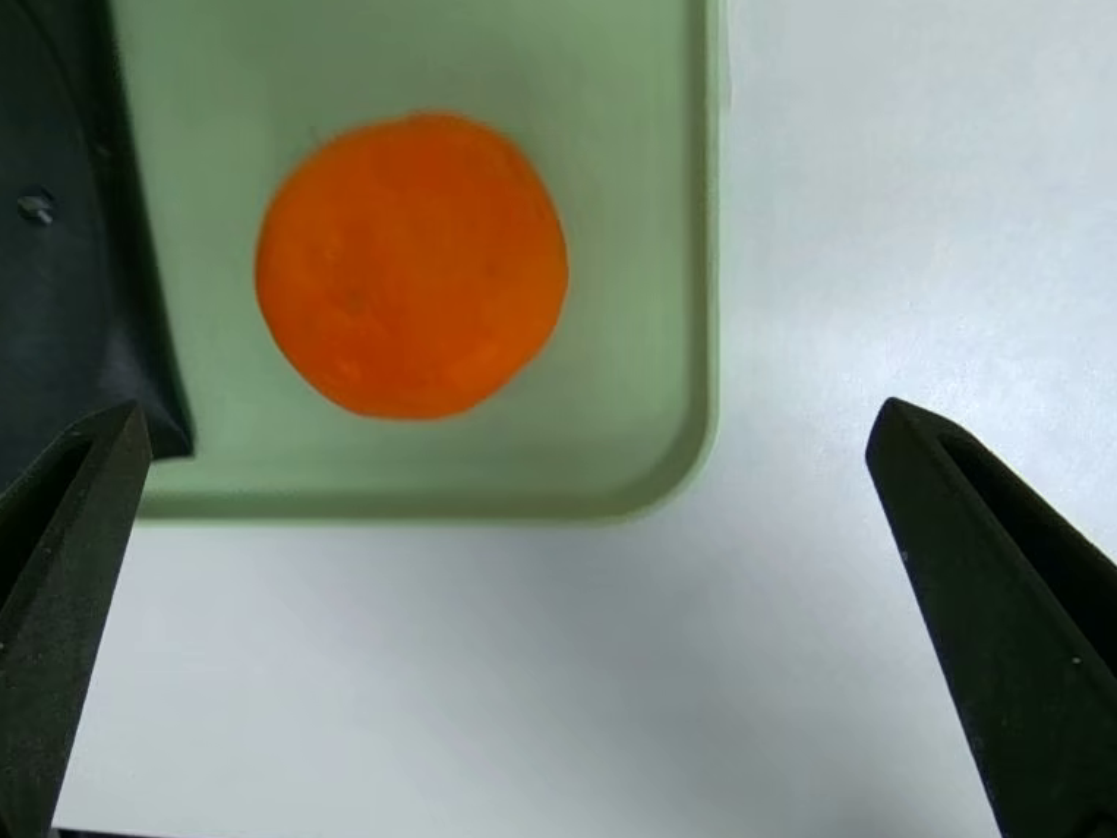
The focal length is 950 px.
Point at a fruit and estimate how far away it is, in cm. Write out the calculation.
Position in the image: (410, 262)
Endpoints: (291, 364), (533, 167)
Size in the image = sqrt((533 - 291)**2 + (364 - 167)**2) = 312 px
True size ~ 7.1 cm
Depth = focal length * true size / size in the image = 950 * 7.1 / 312 = 21.6 cm
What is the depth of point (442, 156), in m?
0.200
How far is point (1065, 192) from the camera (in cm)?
23.0
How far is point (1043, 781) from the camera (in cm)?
8.2
